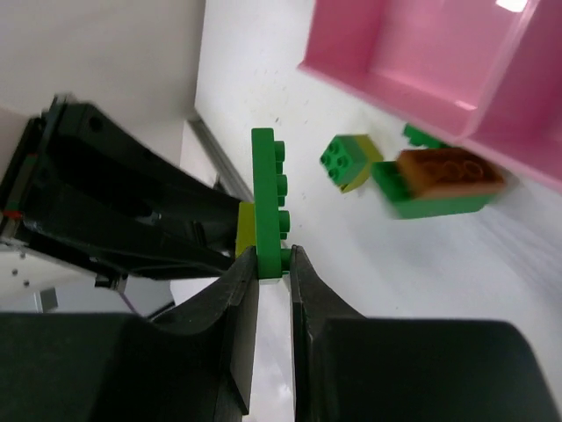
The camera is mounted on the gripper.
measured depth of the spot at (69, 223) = 0.156 m
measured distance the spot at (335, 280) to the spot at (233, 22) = 0.400 m
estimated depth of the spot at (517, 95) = 0.165 m
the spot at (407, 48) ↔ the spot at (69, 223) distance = 0.257 m
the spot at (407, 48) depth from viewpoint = 0.265 m
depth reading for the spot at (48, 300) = 0.973 m
